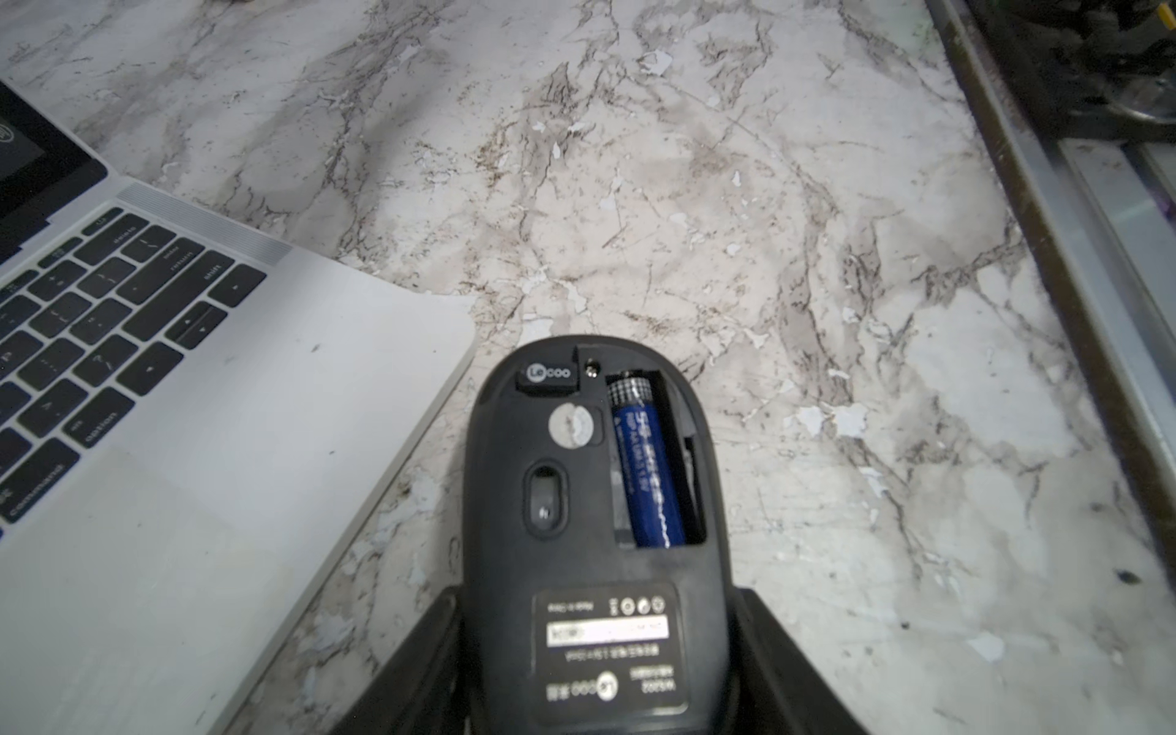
How broad is the blue battery seen at (646, 470) (mm)? Format: JSON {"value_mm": 10}
depth from camera for the black mouse seen at (591, 482)
Report lengths in mm. Format: JSON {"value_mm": 86}
The blue battery seen at (646, 470), length end to end (mm)? Format: JSON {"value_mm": 36}
What depth does the camera see the blue battery seen at (646, 470) at (mm)? Format: JSON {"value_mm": 88}
Tell me the distance from the viewpoint to the wireless mouse receiver seen at (549, 376). Report lengths in mm. Format: JSON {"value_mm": 96}
